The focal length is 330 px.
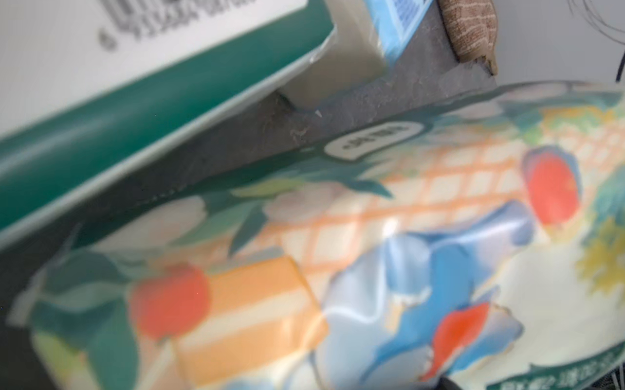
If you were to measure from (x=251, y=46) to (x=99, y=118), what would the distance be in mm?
32

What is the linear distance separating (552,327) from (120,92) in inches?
4.39

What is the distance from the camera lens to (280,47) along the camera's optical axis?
0.231 ft

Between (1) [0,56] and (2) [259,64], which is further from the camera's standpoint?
(2) [259,64]

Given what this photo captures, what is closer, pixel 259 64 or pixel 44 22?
pixel 44 22

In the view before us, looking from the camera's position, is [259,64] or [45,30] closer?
[45,30]

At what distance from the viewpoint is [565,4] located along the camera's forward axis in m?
0.387

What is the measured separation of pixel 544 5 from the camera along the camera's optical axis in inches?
15.60

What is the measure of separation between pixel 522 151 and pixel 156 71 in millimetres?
79

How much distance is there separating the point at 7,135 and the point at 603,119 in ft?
0.396

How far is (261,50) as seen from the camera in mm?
66

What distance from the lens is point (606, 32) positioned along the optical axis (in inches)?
14.88

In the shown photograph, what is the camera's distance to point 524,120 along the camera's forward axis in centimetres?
8.4

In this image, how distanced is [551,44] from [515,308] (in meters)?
0.446

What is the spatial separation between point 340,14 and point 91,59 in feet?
0.284

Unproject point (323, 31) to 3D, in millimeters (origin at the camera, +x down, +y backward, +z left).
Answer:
(-39, -84, -3)

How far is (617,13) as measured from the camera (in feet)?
1.206

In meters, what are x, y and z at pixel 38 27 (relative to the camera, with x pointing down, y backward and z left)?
(-0.019, -0.040, 0.034)

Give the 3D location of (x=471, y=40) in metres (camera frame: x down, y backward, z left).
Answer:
(-0.134, -0.312, -0.146)

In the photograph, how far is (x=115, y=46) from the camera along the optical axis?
46 mm

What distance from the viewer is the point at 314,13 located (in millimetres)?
81
